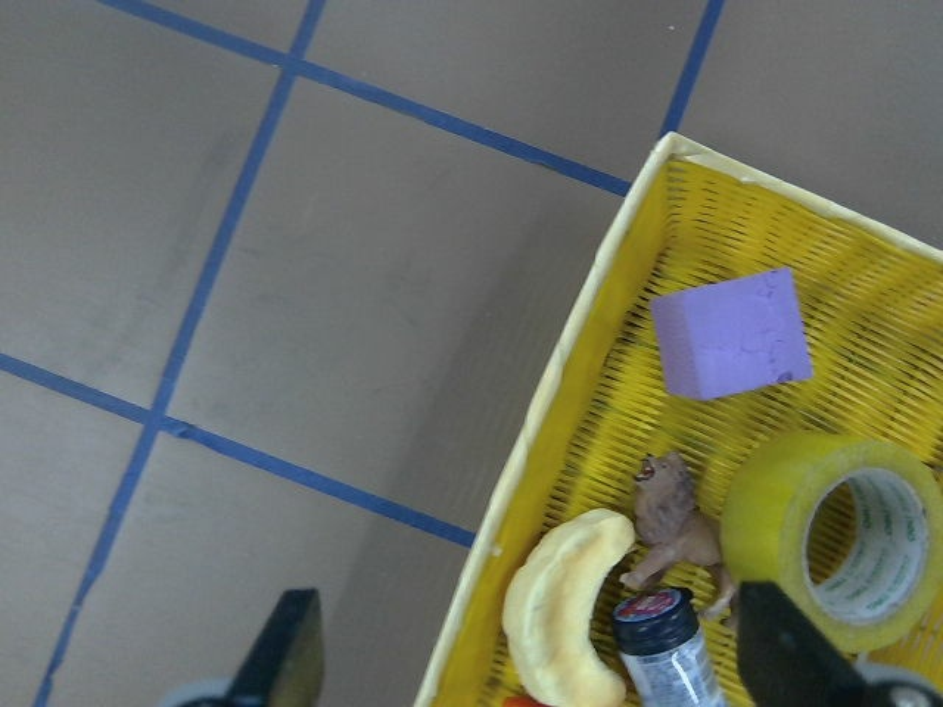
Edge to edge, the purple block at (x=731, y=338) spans 7.7 cm.
